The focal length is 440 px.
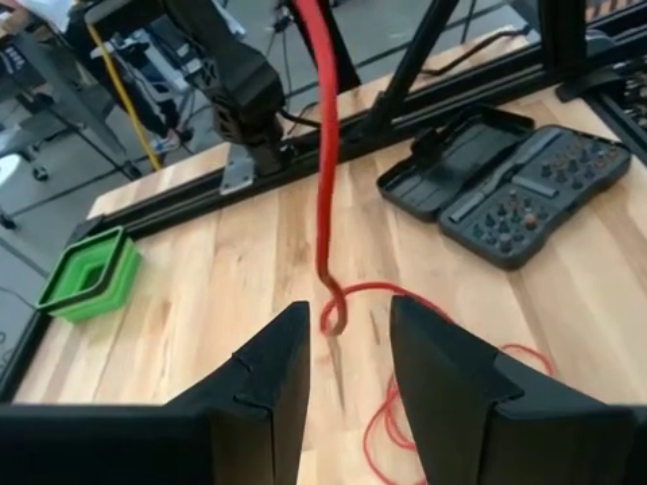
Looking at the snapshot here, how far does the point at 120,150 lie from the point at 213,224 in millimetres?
2303

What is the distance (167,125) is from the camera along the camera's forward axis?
239.9cm

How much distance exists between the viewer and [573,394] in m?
0.064

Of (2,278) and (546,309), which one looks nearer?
(546,309)

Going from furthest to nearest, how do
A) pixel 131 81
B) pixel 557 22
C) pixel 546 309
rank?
pixel 131 81
pixel 557 22
pixel 546 309

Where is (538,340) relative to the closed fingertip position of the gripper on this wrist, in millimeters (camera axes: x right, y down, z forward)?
(151, 52, 214)

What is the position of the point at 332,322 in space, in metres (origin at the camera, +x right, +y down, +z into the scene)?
(0.008, 0.075, 0.408)

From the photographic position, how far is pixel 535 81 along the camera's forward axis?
0.503 m

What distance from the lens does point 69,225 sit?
2494 mm

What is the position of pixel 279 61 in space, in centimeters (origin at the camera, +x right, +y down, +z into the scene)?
(-29.6, -121.8, 293.2)

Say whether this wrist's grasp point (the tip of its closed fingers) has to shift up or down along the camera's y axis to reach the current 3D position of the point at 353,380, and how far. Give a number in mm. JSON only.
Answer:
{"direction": "down", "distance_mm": 94}

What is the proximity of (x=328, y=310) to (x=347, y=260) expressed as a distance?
0.063 meters

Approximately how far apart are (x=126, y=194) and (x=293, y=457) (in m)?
0.784

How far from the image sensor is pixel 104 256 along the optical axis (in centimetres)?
61.5

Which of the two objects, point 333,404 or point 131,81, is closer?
point 333,404

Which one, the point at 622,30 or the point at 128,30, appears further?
the point at 128,30

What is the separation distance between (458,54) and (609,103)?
0.238m

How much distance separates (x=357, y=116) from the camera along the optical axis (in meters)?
0.591

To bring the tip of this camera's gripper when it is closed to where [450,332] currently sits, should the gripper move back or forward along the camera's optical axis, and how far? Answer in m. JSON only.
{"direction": "back", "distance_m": 0.024}

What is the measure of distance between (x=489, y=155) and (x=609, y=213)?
0.437 feet

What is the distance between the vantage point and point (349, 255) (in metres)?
0.458

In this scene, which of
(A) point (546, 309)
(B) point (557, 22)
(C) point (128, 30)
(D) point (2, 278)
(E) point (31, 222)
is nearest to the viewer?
(A) point (546, 309)

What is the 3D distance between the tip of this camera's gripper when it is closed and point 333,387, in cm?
27.4

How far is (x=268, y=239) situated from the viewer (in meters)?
0.528

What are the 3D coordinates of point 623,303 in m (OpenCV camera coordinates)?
(0.215, 0.044, 0.317)

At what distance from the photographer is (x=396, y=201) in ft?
1.536

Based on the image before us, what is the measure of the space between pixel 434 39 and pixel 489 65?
11.5 cm
